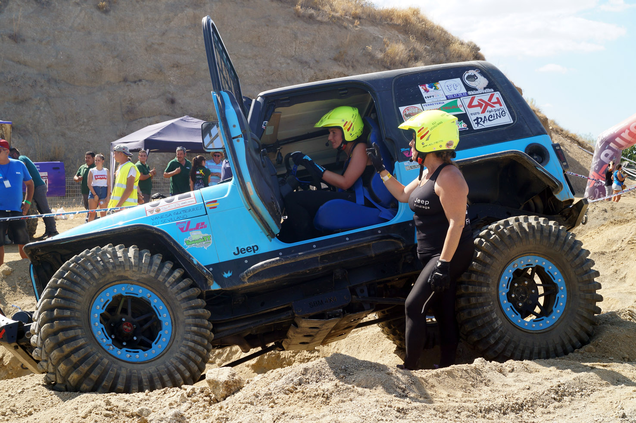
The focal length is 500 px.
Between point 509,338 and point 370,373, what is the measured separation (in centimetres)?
129

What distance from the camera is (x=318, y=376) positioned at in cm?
333

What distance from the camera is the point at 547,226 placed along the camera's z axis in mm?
4113

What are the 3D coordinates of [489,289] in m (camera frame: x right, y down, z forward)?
(1.34, 0.61, 3.95)

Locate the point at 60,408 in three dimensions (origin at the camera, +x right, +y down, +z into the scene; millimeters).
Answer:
(-1666, 1274, 3264)

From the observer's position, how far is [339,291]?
4242 millimetres

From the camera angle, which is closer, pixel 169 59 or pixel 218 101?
pixel 218 101

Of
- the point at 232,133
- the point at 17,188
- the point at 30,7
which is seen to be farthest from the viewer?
the point at 30,7

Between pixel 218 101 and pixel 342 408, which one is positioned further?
pixel 218 101

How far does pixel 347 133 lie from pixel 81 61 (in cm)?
2119

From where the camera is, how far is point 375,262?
4.44m

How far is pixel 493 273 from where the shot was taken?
398 cm

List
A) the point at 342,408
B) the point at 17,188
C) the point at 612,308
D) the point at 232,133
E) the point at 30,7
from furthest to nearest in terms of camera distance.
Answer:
the point at 30,7 → the point at 17,188 → the point at 612,308 → the point at 232,133 → the point at 342,408

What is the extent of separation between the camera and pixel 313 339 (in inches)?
179

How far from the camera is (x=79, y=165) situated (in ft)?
65.0

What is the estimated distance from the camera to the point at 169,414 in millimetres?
2963

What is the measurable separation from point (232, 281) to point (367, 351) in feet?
8.02

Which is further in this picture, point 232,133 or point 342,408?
point 232,133

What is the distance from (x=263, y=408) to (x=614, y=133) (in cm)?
1304

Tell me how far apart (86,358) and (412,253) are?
8.83 ft

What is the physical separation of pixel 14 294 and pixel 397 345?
5678 millimetres

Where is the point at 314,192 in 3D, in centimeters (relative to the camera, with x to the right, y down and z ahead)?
(-3, -17, 449)

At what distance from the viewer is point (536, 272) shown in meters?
4.18
